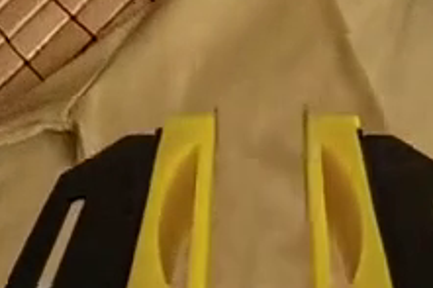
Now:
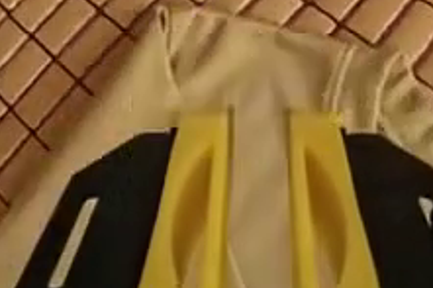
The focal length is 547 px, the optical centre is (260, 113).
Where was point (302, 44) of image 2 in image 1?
out of view
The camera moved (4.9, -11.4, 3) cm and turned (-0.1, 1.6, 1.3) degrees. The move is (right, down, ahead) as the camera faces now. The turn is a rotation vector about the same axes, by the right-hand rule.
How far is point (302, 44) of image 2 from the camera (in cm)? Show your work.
In image 1: out of view, so can't triangulate
Estimated depth ≈ 26.5 cm
